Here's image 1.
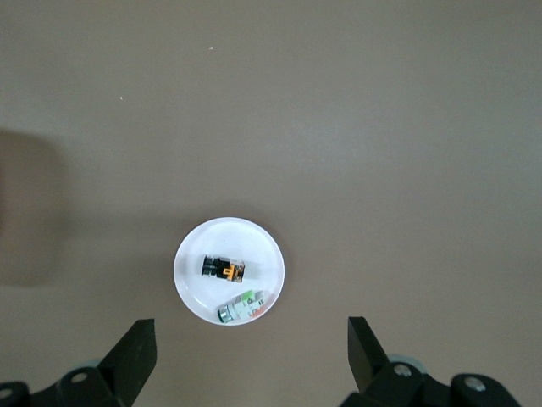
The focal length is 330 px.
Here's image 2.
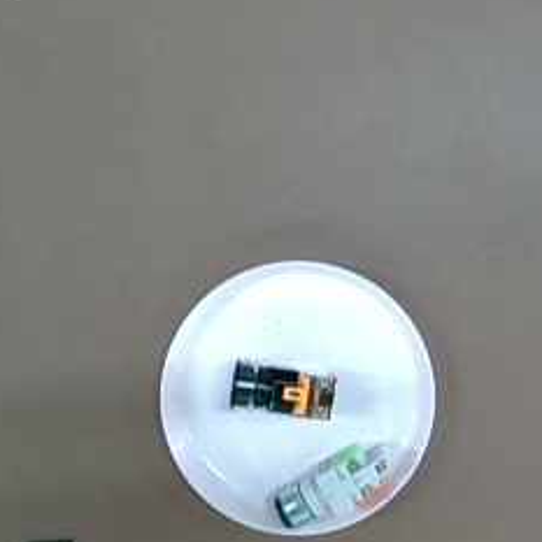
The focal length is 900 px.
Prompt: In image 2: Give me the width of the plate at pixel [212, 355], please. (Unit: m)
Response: 0.186 m

